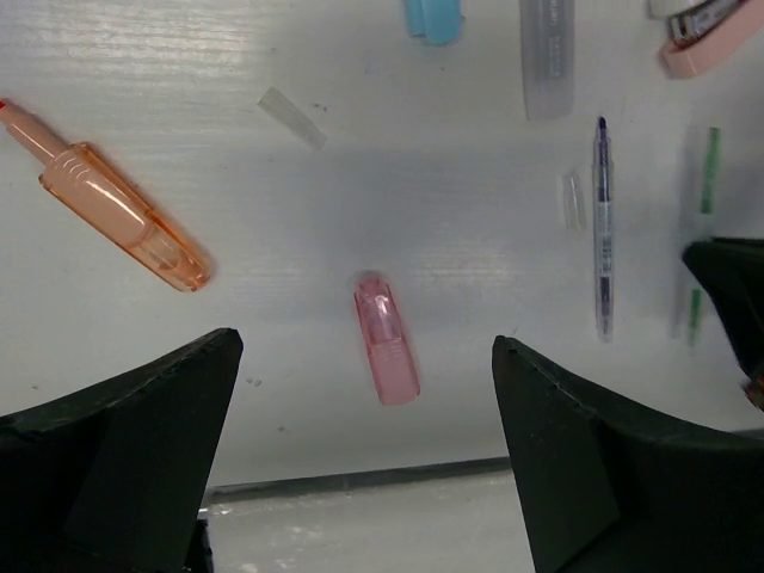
In the photo, does the blue cap appear to the left of the hand? (yes/no)
No.

Give me the side offset to the orange highlighter near 119,216, measured from the fingertips. Measure in cm. Just the number. Use signs: + is right.
-11.6

Is the blue cap beyond where the jaws end up after a 8 cm advance along their pointing direction? (yes/no)
Yes.

Is the gap between the fingertips and the pink highlighter near 387,338 smaller than 27 cm? (yes/no)
Yes.

